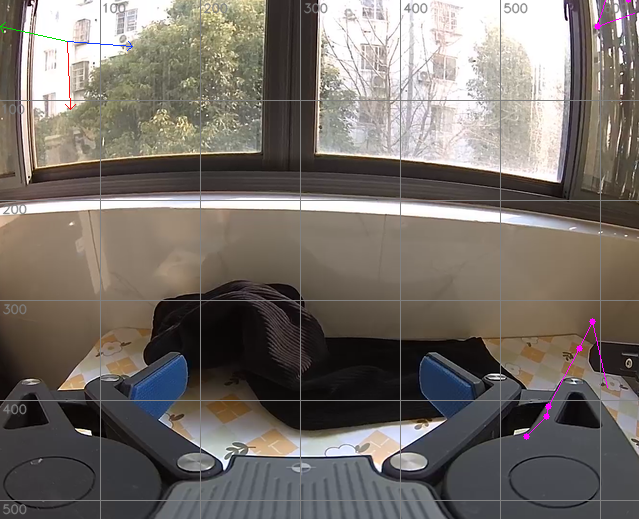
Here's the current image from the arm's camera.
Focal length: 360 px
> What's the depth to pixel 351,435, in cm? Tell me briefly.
Close to 35.5 centimetres.
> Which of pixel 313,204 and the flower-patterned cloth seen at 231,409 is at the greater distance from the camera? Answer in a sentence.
I think pixel 313,204.
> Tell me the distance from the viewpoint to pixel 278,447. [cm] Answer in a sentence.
I'd estimate 33.6 centimetres.
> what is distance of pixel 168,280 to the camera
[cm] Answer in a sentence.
Pixel 168,280 sits about 49.3 centimetres away.
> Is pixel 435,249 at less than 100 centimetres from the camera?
yes
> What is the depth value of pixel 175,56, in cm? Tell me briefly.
Maybe 47.8 centimetres.
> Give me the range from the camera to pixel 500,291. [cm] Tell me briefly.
Close to 51.5 centimetres.
